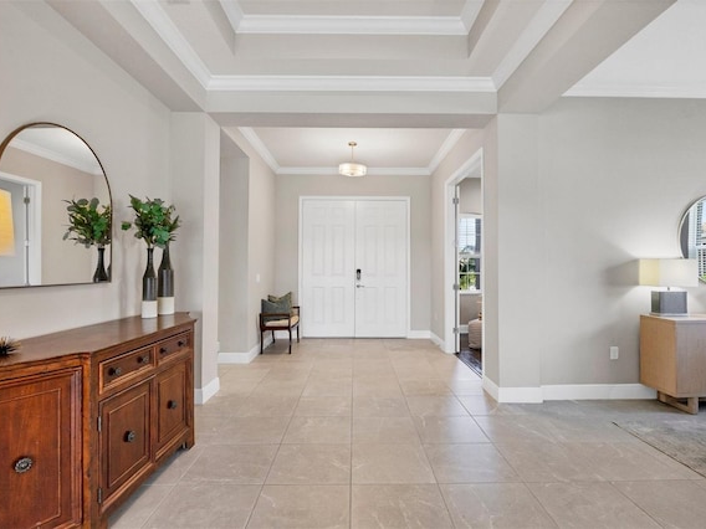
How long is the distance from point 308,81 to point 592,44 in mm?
2152

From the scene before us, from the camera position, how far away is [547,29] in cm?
253

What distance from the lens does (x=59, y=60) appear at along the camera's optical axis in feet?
7.16

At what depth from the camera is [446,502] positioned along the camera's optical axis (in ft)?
6.47

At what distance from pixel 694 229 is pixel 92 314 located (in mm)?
5028

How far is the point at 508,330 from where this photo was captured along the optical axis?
11.3 ft

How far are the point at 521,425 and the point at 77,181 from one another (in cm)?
348

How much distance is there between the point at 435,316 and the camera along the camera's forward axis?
6.12 meters

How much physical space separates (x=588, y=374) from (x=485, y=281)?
127 centimetres

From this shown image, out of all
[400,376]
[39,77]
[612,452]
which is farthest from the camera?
[400,376]

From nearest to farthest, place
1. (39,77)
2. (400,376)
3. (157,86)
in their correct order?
(39,77), (157,86), (400,376)

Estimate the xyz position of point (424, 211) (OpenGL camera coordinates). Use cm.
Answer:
(122, 90, -646)

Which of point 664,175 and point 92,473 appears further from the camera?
point 664,175

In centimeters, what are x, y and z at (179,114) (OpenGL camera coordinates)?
(-156, 135, -345)

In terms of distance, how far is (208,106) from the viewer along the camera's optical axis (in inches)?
136

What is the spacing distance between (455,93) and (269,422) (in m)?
3.23

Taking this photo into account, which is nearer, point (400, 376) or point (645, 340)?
point (645, 340)

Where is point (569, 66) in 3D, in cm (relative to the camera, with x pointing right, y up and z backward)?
(151, 138, -263)

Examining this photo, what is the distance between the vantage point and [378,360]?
4.98 metres

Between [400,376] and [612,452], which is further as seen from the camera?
[400,376]

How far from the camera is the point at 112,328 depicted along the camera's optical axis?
2.27 m

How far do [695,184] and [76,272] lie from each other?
5125mm

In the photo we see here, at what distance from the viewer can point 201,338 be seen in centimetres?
341
